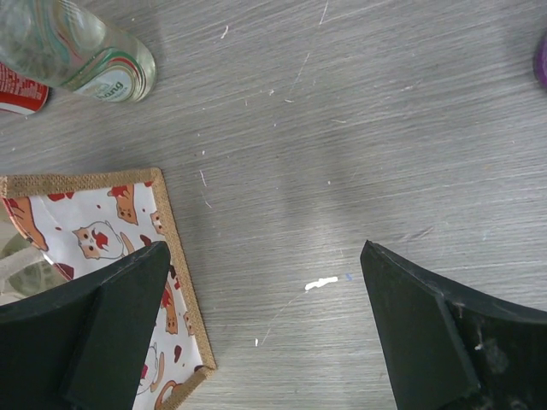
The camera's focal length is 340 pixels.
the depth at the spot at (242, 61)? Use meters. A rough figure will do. 0.31 meters
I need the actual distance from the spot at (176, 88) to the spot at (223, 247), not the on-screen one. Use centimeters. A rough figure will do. 16 centimeters
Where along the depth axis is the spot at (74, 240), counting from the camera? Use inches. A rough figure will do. 9 inches
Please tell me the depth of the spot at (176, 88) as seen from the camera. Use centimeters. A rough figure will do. 33 centimeters
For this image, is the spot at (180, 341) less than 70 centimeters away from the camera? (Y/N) Y
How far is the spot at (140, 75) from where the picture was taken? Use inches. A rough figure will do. 12 inches
